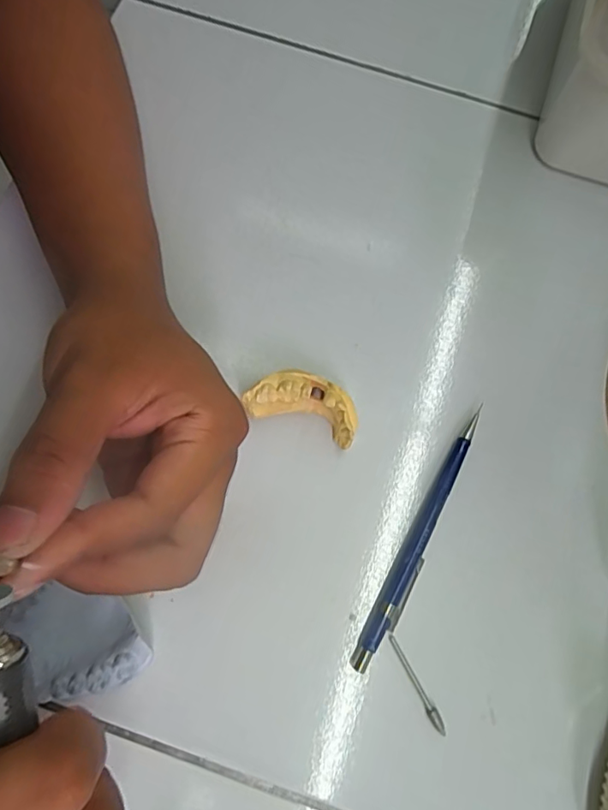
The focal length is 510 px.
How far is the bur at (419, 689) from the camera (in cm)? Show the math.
Edges: (391, 632), (444, 736)
Actual size across the line of sight ≈ 5.3 cm
Size in the image = sqrt((444 - 391)^2 + (736 - 632)^2) = 117 px
Depth = focal length * actual size / size in the image = 510 * 5.3 / 117 = 23.1 cm
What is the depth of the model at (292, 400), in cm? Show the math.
Edges: (242, 394), (355, 433)
Actual size across the line of sight ≈ 6.0 cm
Size in the image = sqrt((355 - 242)^2 + (433 - 394)^2) = 120 px
Depth = focal length * actual size / size in the image = 510 * 6.0 / 120 = 25.5 cm
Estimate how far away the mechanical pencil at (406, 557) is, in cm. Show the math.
Edges: (481, 406), (358, 672)
Actual size across the line of sight ≈ 14.3 cm
Size in the image = sqrt((481 - 358)^2 + (672 - 406)^2) = 293 px
Depth = focal length * actual size / size in the image = 510 * 14.3 / 293 = 24.9 cm
